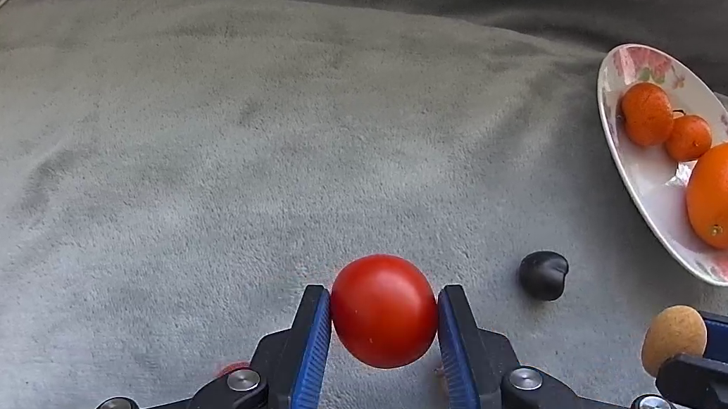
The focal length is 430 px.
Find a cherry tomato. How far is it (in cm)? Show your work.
Location: (383, 304)
Endpoints: (366, 257), (402, 366)
Apparent size = sqrt((402 - 366)^2 + (366 - 257)^2) = 115 px
True size ≈ 3.2 cm
Depth = focal length * true size / apparent size = 430 * 3.2 / 115 = 12.0 cm
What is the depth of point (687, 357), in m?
0.11
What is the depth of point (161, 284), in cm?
15.5
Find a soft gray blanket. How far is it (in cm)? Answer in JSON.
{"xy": [117, 186], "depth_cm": 16.6}
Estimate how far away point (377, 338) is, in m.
0.11
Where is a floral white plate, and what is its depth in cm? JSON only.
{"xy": [653, 177], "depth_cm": 24.4}
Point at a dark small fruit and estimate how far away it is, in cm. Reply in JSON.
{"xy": [543, 269], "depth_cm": 18.4}
